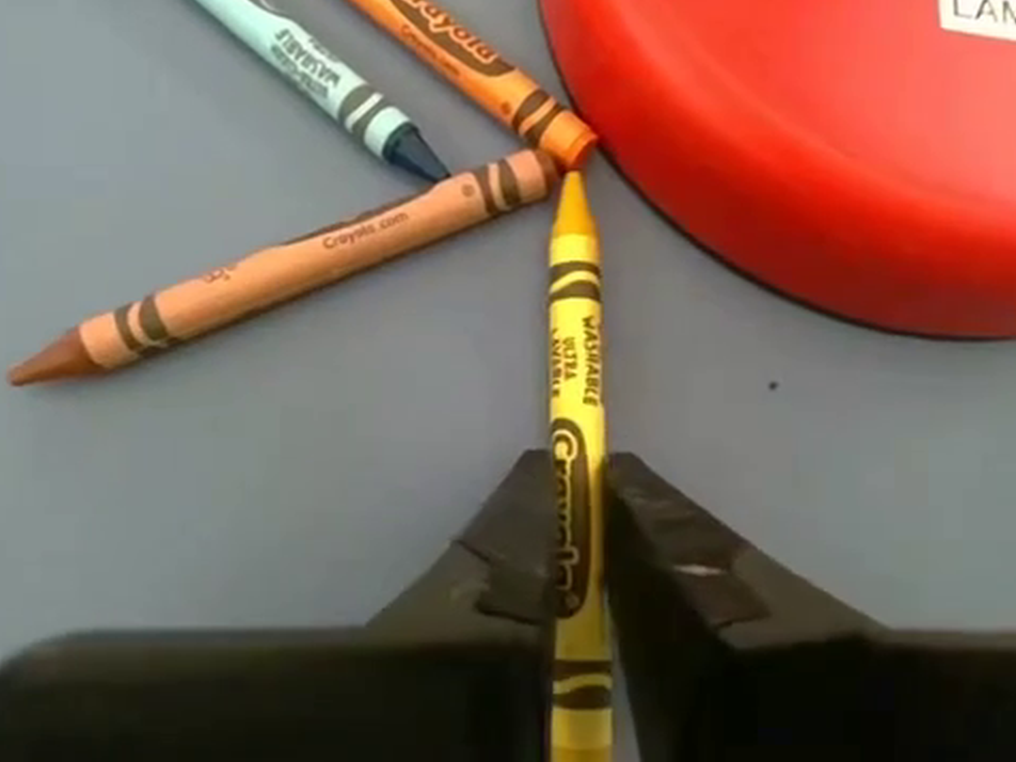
the brown crayon @ (302, 263) end-to-end length (cm): 8.8
Distance (the orange crayon @ (526, 118), the yellow crayon @ (583, 669)) (cm): 8.4
depth reading for the orange crayon @ (526, 118) (cm): 11.3
